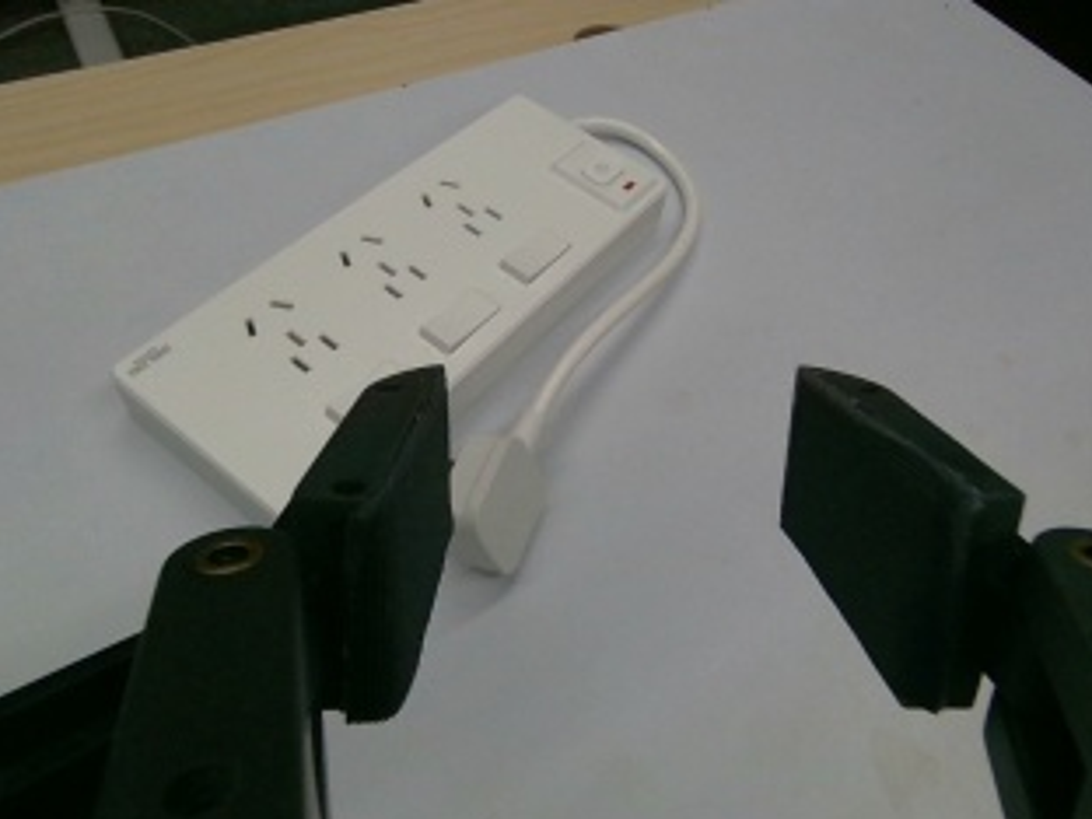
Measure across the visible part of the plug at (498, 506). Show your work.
Physical span ~ 4.2 cm
Endpoints: (498, 435), (498, 572)
Apparent span = 572 - 435 = 137 px
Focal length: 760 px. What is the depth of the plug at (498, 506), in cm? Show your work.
Depth = focal length * physical span / apparent span = 760 * 4.2 / 137 = 23.3 cm
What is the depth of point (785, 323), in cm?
32.1
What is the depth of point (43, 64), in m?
1.187
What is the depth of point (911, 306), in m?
0.339
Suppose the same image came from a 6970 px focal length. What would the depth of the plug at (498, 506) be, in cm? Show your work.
Depth = focal length * physical span / apparent span = 6970 * 4.2 / 137 = 213.7 cm
